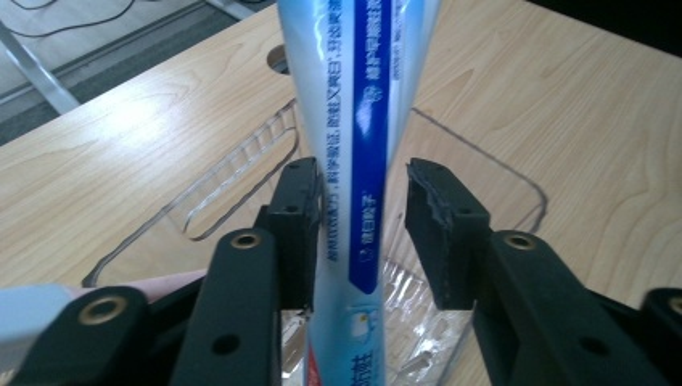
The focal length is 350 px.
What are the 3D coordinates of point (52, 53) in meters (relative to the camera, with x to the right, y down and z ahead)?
(-1.030, -0.498, 1.236)

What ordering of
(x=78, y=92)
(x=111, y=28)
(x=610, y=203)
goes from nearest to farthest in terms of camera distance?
(x=610, y=203) < (x=78, y=92) < (x=111, y=28)

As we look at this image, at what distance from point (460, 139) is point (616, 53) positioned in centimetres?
21.1

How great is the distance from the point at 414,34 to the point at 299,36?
0.097ft

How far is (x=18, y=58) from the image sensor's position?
114.5 cm

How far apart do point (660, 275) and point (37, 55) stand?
67.51 inches

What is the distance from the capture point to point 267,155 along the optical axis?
0.259m

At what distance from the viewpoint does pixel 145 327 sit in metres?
0.059

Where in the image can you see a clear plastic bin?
[234,185]

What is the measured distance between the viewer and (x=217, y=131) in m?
0.271

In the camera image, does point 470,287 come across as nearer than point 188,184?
Yes

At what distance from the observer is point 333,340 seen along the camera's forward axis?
0.115 m

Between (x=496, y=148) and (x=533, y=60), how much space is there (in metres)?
0.130

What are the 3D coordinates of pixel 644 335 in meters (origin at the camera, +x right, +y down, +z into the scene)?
(0.053, 0.025, 0.061)

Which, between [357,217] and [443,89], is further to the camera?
[443,89]

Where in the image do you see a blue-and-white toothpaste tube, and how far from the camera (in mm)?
(354, 161), 91 mm

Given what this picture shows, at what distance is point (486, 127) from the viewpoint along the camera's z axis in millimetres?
278

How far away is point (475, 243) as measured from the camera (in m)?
0.080

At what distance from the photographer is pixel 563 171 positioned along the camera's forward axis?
0.836 ft
